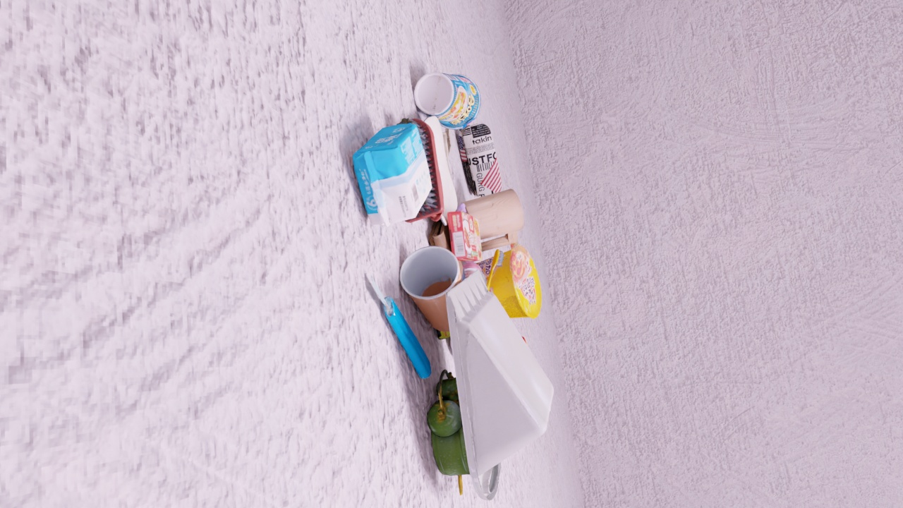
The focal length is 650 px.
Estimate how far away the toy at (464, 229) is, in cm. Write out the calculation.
Endpoints: (463, 203), (472, 262)
Physical span ~ 11.0 cm
Apparent span = sqrt((472 - 463)**2 + (262 - 203)**2) = 60 px
Depth = focal length * physical span / apparent span = 650 * 11.0 / 60 = 119.2 cm
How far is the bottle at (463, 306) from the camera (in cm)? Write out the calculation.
Endpoints: (483, 274), (449, 347)
Physical span ~ 13.5 cm
Apparent span = sqrt((483 - 449)**2 + (347 - 274)**2) = 81 px
Depth = focal length * physical span / apparent span = 650 * 13.5 / 81 = 108.3 cm
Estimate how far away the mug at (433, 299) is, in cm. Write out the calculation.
Endpoints: (436, 245), (436, 330)
Physical span ~ 11.4 cm
Apparent span = 330 - 245 = 85 px
Depth = focal length * physical span / apparent span = 650 * 11.4 / 85 = 87.2 cm
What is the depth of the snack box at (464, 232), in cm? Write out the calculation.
Endpoints: (460, 210), (468, 261)
Physical span ~ 8.5 cm
Apparent span = sqrt((468 - 460)**2 + (261 - 210)**2) = 52 px
Depth = focal length * physical span / apparent span = 650 * 8.5 / 52 = 106.2 cm
